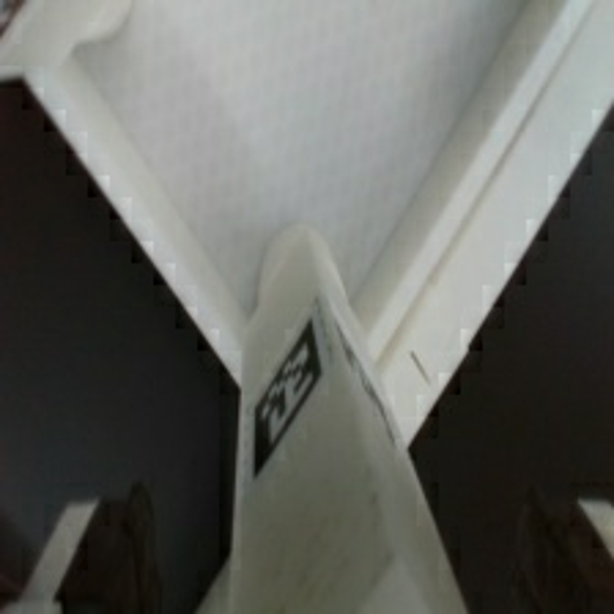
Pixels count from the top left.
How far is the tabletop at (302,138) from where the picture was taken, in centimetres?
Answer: 17.1 centimetres.
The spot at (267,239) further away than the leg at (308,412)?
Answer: Yep.
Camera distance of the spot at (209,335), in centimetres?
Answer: 15.9 centimetres.
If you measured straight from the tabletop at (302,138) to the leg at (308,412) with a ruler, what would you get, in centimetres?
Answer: 9.5 centimetres.
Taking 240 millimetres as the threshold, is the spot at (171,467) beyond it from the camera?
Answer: Nope.
